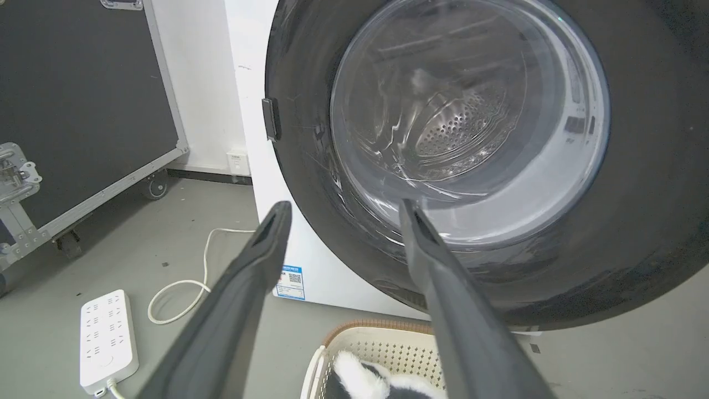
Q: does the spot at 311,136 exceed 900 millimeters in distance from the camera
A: no
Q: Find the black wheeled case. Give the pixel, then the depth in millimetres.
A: 72,111, 686 millimeters
